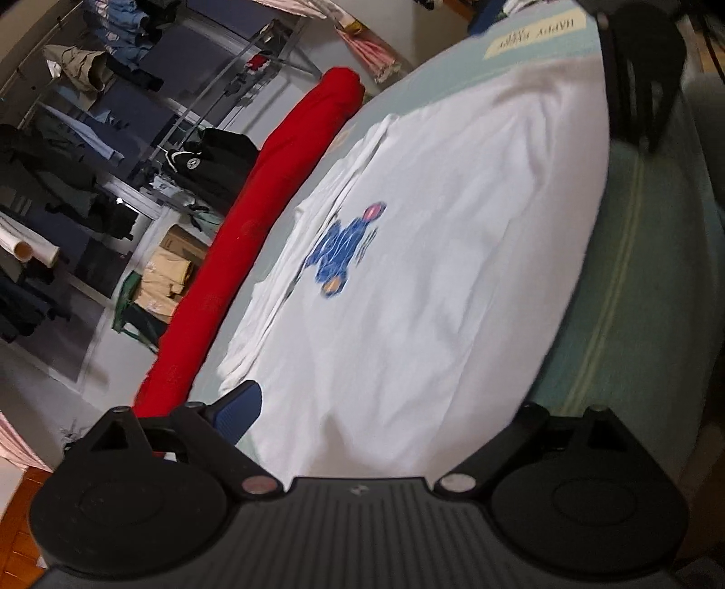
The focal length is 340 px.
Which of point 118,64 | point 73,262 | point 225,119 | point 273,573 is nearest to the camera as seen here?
point 273,573

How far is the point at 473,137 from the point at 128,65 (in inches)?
94.45

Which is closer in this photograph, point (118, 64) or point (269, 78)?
point (118, 64)

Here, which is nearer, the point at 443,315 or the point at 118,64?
the point at 443,315

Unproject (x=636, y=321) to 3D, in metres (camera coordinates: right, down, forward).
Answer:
(0.102, 0.006, 0.091)

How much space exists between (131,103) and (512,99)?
8.841ft

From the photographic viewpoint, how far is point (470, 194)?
201 millimetres

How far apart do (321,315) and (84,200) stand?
1.92 metres

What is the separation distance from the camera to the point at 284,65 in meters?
2.08

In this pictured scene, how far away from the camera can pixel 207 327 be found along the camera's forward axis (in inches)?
28.06

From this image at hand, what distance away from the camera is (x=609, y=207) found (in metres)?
0.12

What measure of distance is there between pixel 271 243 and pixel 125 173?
2064 mm

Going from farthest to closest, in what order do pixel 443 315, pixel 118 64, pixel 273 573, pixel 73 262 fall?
pixel 73 262 → pixel 118 64 → pixel 443 315 → pixel 273 573

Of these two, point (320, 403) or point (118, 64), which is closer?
point (320, 403)

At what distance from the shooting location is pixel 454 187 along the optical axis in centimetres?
22.0

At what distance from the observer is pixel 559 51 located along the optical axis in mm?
195

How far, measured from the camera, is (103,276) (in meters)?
1.93

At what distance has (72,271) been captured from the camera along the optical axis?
1785mm

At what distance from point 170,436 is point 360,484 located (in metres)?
0.06

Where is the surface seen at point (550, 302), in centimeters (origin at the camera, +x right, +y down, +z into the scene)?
(7.0, -0.1, 10.8)

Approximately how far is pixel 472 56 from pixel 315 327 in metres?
0.42

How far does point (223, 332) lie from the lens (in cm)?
66.9

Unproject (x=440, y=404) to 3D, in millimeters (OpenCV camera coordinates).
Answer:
(37, 44, 140)
